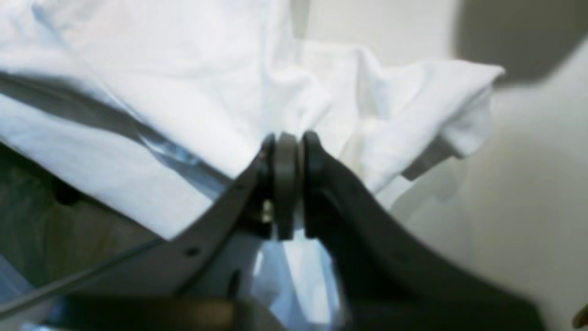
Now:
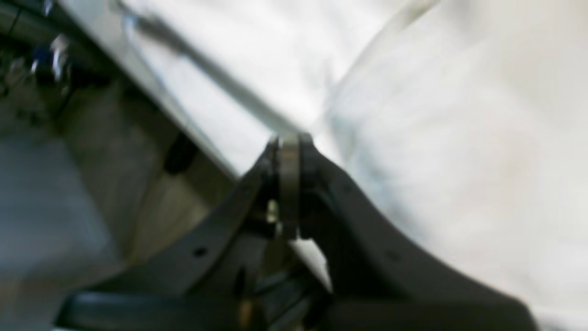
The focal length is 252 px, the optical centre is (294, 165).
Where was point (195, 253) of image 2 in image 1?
on the gripper
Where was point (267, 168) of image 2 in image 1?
on the gripper
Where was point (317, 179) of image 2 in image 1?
on the gripper
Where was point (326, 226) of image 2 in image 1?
on the gripper
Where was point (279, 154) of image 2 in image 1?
on the gripper
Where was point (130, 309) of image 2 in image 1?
on the gripper
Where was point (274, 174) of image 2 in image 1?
on the gripper
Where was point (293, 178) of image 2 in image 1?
moved
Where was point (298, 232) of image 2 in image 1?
on the gripper
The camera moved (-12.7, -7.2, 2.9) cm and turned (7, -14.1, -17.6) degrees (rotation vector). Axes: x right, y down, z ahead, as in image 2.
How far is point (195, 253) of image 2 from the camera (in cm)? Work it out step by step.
Match in image 1: it moves with the camera, so can't triangulate
Depth: about 5.9 cm
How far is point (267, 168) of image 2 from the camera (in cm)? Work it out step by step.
Match in image 1: it moves with the camera, so can't triangulate
Depth: about 9.3 cm
